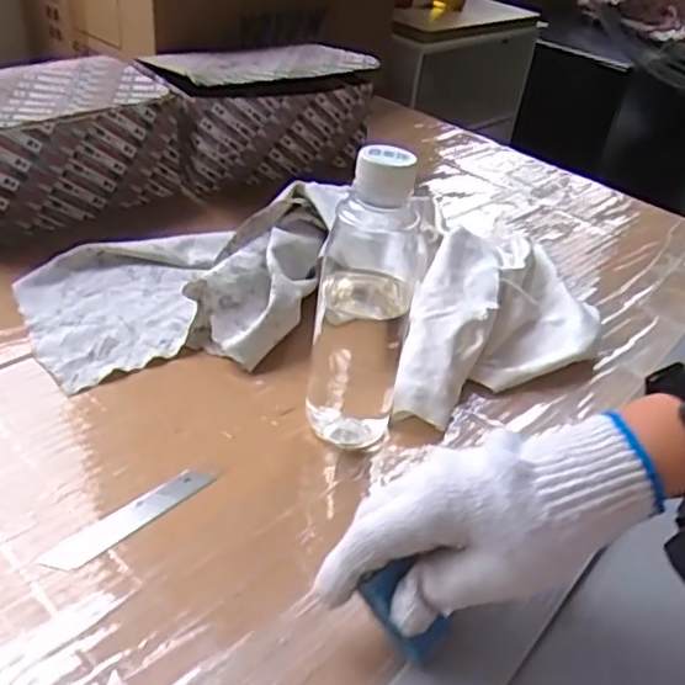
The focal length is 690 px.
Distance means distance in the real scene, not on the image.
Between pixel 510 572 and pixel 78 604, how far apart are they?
21.5 centimetres

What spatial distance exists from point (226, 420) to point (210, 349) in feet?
0.270

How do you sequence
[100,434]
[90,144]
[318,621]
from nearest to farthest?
1. [318,621]
2. [100,434]
3. [90,144]

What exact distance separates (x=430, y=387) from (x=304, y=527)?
0.452ft

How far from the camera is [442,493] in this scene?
11.86 inches

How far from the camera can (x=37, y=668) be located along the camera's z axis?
0.321 m

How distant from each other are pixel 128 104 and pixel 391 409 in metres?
0.397

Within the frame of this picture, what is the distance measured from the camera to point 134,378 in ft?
1.616

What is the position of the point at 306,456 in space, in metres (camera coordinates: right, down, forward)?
(-0.024, 0.075, 0.458)

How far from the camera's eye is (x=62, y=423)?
1.488 feet

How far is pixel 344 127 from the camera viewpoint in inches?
32.37

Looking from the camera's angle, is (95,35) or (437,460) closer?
(437,460)

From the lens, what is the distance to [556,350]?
0.554 m

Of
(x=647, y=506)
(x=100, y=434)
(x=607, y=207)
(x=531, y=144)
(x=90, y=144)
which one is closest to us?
(x=647, y=506)

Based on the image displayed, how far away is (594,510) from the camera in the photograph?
290 mm

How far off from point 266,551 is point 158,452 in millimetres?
102

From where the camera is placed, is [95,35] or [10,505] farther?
[95,35]

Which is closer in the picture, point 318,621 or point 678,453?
point 678,453

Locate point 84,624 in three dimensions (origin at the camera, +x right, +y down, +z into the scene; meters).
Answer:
(-0.127, 0.138, 0.341)

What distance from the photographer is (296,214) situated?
0.621 meters

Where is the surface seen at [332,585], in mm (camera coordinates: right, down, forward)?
(-5, 113, 323)

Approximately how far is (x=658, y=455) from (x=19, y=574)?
1.055 ft

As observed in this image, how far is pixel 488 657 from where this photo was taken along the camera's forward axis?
0.334 m
